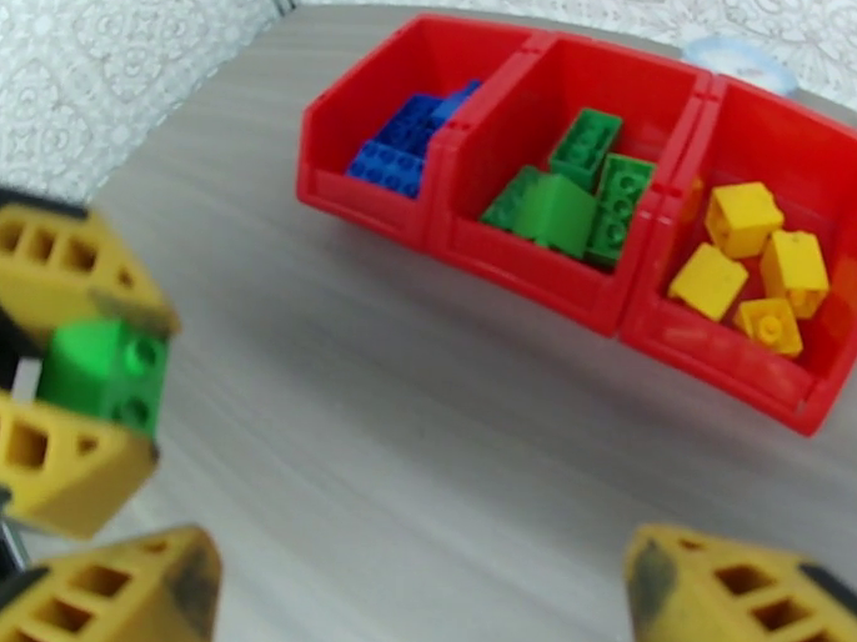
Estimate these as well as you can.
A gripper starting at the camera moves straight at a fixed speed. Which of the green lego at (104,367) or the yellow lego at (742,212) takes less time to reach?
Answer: the green lego
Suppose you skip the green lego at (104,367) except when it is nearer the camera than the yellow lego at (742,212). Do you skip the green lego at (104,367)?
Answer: no
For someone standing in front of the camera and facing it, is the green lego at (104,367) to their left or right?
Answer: right
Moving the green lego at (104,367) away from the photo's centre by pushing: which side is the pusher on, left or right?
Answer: right
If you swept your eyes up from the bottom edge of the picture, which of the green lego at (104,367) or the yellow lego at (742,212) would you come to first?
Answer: the green lego
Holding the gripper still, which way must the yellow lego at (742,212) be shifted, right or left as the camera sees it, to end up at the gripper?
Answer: left
